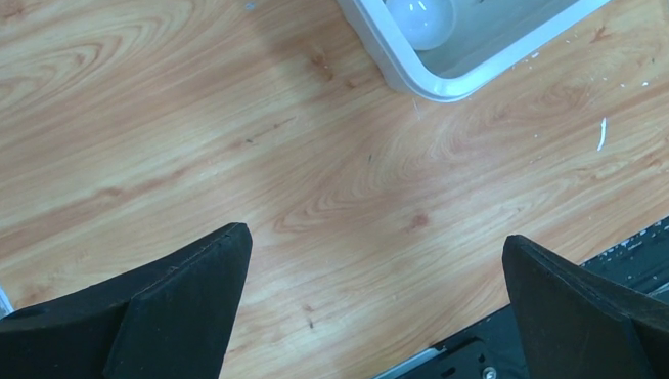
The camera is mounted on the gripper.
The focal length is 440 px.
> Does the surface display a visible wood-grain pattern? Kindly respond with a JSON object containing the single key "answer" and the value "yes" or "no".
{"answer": "yes"}
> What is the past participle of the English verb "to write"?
The past participle of "to write" is "written".
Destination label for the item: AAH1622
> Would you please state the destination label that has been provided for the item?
The destination label for the item is AAH1622.
> What's the spatial distance between pixel (85, 241) and the white dome seen at (422, 11)?
The real-world distance between pixel (85, 241) and the white dome seen at (422, 11) is approximately 35.3 cm.
> How far does the camera sit from pixel (283, 185)?
From the lens, pixel (283, 185) is about 40.5 cm away.
> From the camera, how far is pixel (29, 22)?
The distance from the camera to pixel (29, 22) is 38.4 cm.
> How far back from the lens is the white dome seen at (422, 11)?
The white dome seen at (422, 11) sits 38.2 cm from the camera.
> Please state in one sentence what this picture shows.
The picture shows a wood-grain surface viewed from above, with a pale container holding a rounded white object at the top and two dark gripper fingers at the lower edges.
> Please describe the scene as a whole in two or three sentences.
A light brown wood-grain surface fills most of the view, with a few small pale fragments scattered upon it. A pale container with a rounded white object inside extends beyond the top edge of the frame. Two dark gripper fingers enter from the lower left and lower right, and a black structure is visible at the bottom right.
